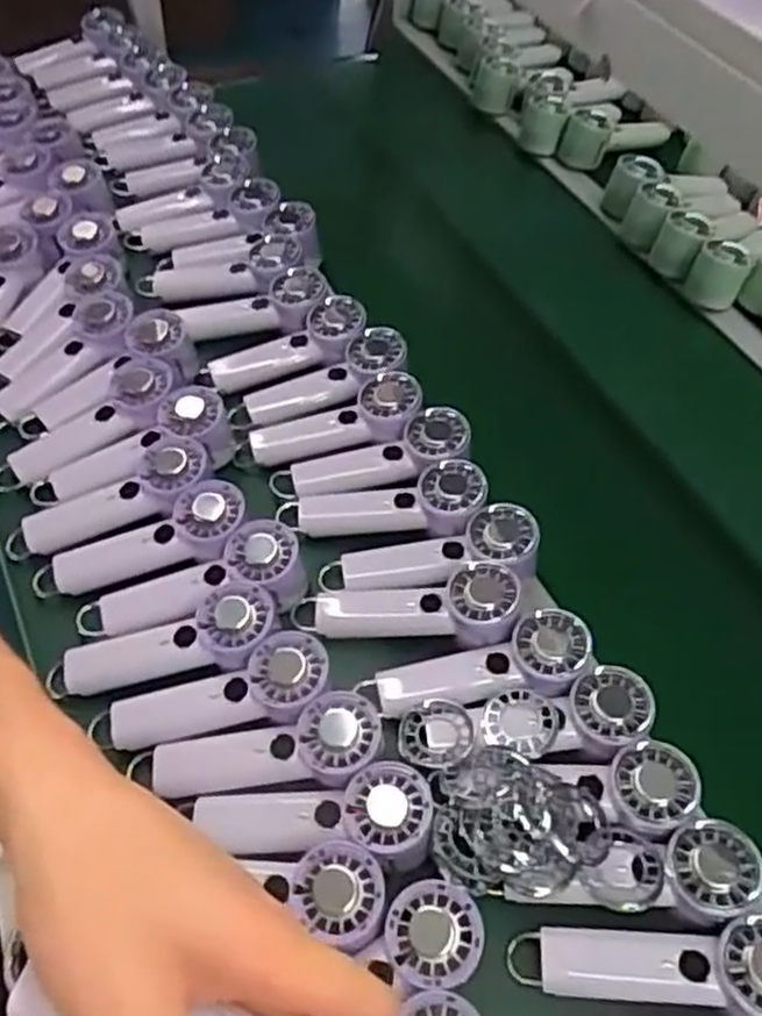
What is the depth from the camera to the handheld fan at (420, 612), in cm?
71.8
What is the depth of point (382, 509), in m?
0.764
